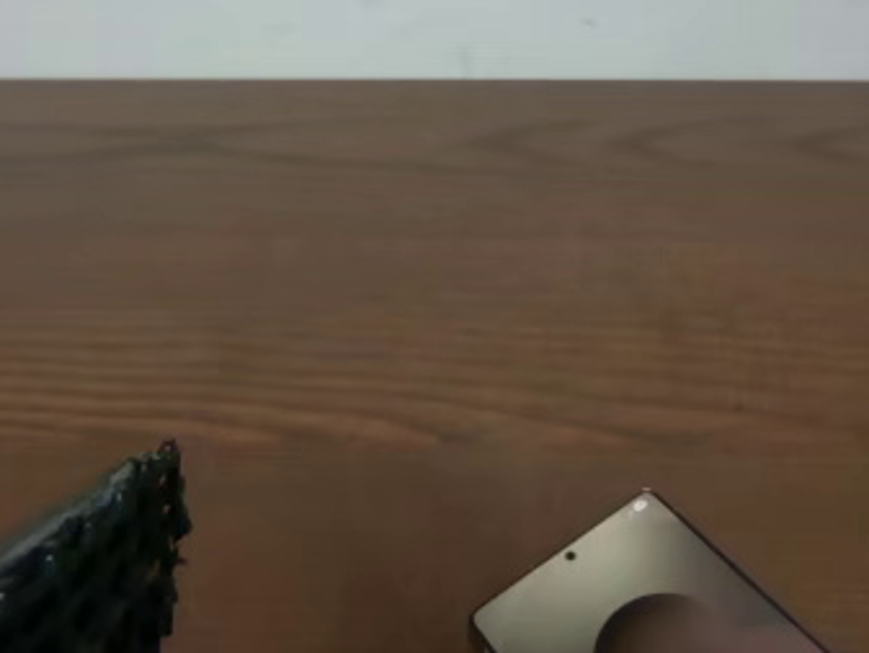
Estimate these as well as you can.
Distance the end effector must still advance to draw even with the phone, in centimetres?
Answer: 10.5
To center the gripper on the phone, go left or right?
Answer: right
